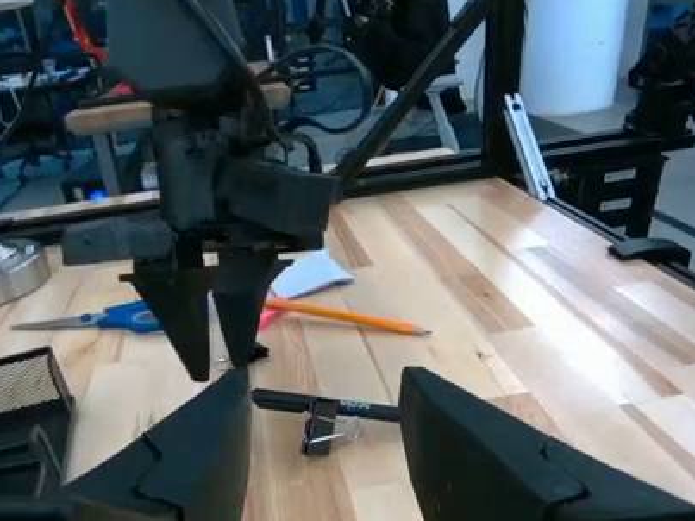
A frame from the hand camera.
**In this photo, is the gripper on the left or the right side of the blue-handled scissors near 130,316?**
right

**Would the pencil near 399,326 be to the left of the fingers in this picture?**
no

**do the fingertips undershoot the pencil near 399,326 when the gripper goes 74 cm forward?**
no

